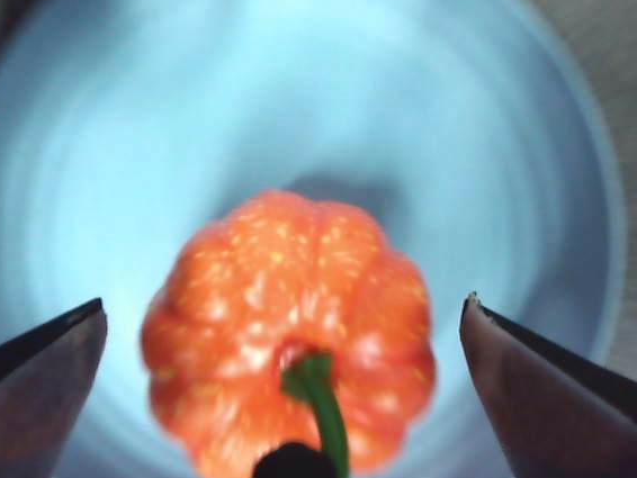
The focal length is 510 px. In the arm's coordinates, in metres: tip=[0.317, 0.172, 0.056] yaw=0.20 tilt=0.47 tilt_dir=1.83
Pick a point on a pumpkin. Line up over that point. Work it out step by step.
Pumpkin: at (287, 328)
Going straight down, the gripper lands at: (285, 312)
Error right in the image ≈ 0.002 m
Error up in the image ≈ -0.002 m
Image right, in the arm's axes = (cos(yaw), sin(yaw)) = (cos(0.20), sin(0.20)) = (0.980, 0.199)
Image up, in the arm's axes = (-sin(yaw), cos(yaw)) = (-0.199, 0.980)
Move = error right × image right + error up × image up = 0.002 × (0.980, 0.199) + (-0.002) × (-0.199, 0.980) = (0.002, -0.002) m
New position = tip + move = (0.317, 0.172) + (0.002, -0.002) = (0.319, 0.170) m
Distance to move = √(0.002² + (-0.002)²) = 0.003 m
Lined up already (within 0.02 m)? 0.003 < 0.02, so yes
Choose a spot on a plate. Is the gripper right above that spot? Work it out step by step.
Plate: at (256, 91)
Going straight down, the gripper lands at: (285, 312)
Error right in the image ≈ -0.012 m
Error up in the image ≈ 0.072 m
Image right, in the arm's axes = (cos(yaw), sin(yaw)) = (cos(0.20), sin(0.20)) = (0.980, 0.199)
Image up, in the arm's axes = (-sin(yaw), cos(yaw)) = (-0.199, 0.980)
Move = error right × image right + error up × image up = -0.012 × (0.980, 0.199) + 0.072 × (-0.199, 0.980) = (-0.026, 0.068) m
New position = tip + move = (0.317, 0.172) + (-0.026, 0.068) = (0.291, 0.240) m
Distance to move = √((-0.026)² + 0.068²) = 0.073 m
Lined up (within 0.02 m)? 0.073 ≥ 0.02, so no
